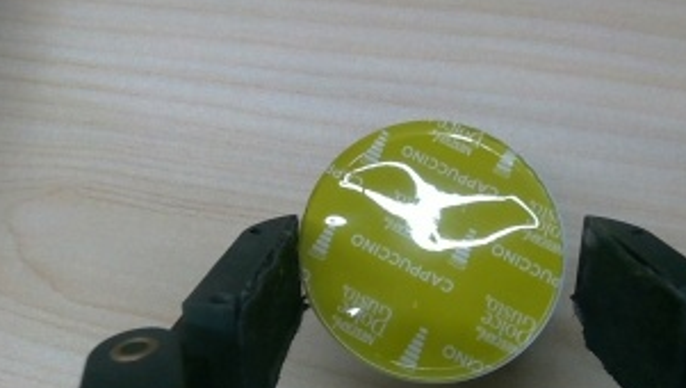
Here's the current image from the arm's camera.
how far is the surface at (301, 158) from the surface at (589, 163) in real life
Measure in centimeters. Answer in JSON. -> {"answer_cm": 8.1}
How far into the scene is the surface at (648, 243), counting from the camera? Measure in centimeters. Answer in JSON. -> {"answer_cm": 7.6}
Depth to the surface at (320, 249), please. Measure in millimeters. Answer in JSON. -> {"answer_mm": 85}
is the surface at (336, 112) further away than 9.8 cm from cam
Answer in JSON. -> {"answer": true}
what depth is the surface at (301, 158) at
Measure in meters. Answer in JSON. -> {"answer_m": 0.145}
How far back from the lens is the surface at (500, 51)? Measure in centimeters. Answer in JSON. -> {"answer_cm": 14.6}
